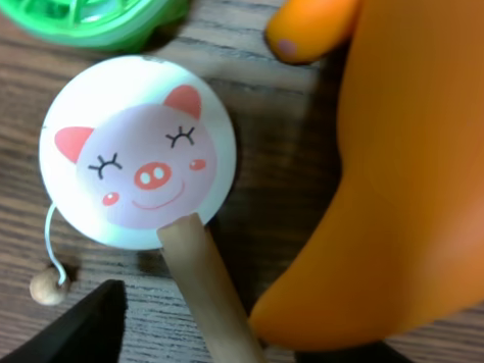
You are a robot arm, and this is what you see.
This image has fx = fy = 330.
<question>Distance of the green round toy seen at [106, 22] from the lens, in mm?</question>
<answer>Its depth is about 71 mm.</answer>
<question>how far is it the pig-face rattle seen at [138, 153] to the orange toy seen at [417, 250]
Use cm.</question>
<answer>roughly 6 cm</answer>
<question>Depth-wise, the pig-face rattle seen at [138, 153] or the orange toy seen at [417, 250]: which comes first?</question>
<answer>The orange toy is closest.</answer>
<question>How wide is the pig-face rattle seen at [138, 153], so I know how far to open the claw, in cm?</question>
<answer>About 5 cm, judging by the image.</answer>
